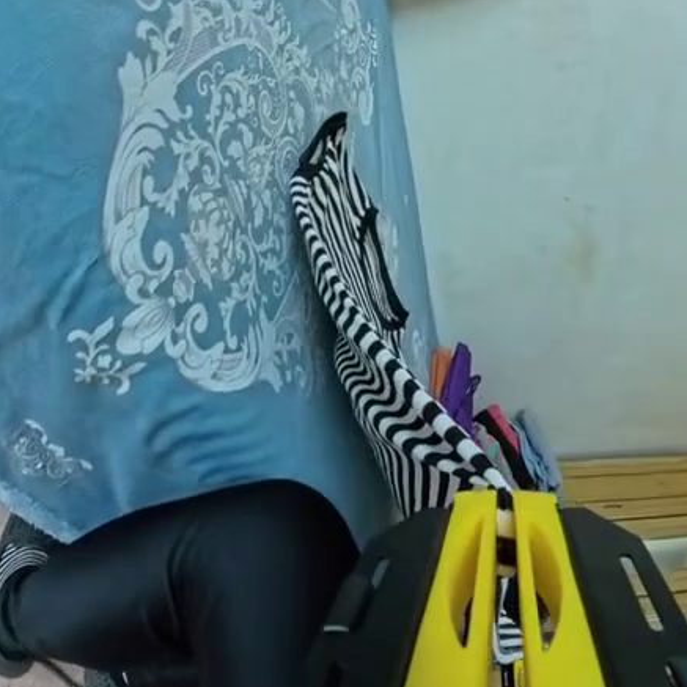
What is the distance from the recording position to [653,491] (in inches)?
82.28

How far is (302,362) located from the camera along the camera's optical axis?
0.631m

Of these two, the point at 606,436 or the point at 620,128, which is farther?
the point at 606,436

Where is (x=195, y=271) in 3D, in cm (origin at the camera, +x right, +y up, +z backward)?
(-13.2, 6.8, -40.6)

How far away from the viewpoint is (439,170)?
1.547 metres

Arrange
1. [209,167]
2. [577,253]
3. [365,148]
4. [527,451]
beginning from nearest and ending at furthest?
[209,167], [365,148], [577,253], [527,451]

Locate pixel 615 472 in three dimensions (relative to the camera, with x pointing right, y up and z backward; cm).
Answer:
(165.3, -72.3, -227.6)

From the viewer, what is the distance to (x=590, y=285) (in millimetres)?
1707

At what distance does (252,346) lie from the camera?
490 millimetres

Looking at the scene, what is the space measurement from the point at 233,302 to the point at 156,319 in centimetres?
11.2

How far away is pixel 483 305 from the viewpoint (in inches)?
75.22

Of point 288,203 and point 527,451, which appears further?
point 527,451

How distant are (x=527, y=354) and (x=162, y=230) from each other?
1961mm

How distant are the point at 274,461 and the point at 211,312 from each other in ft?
0.601

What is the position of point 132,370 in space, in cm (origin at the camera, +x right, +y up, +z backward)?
(-17.8, -1.0, -37.2)

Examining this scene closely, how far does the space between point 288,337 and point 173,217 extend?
0.826 feet

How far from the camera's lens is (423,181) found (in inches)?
62.47

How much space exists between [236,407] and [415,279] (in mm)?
1207

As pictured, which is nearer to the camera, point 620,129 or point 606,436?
point 620,129

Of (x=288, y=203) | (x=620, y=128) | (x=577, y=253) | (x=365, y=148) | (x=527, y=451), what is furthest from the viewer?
(x=527, y=451)

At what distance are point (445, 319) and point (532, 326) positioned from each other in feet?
1.292

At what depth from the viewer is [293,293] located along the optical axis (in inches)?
24.86

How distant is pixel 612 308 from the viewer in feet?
5.747
